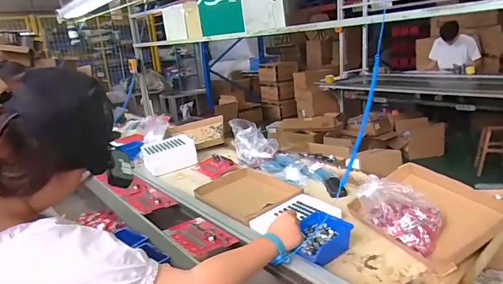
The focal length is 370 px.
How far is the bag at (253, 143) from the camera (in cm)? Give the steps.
Endpoints: (233, 143), (278, 143)
Actual size ≈ 17.6 cm
Size in the image = 278 - 233 = 45 px
Distance from the camera = focal length · actual size / size in the image = 370 · 17.6 / 45 = 144.7 cm
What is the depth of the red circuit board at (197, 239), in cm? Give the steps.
Endpoints: (164, 231), (239, 242)
Actual size ≈ 20.6 cm
Size in the image = √((239 - 164)² + (242 - 231)²) = 76 px
Distance from the camera = focal length · actual size / size in the image = 370 · 20.6 / 76 = 100.3 cm
